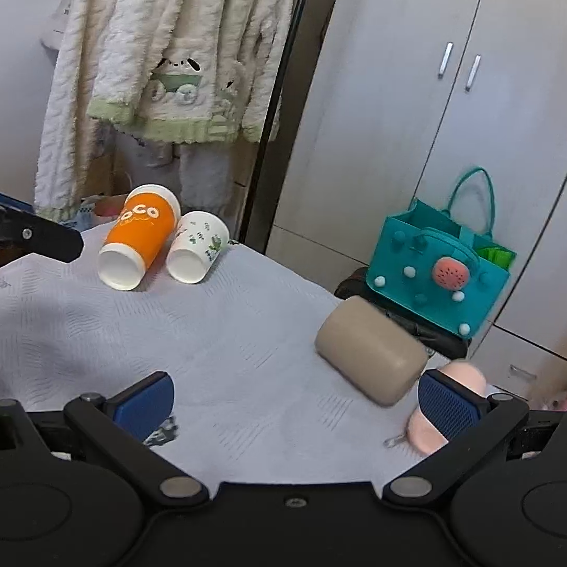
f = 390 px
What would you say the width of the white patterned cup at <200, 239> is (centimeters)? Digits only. 5.9
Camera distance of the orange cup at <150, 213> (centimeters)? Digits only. 44.7
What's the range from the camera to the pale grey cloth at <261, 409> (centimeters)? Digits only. 34.3
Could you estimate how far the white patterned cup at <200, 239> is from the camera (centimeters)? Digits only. 45.9
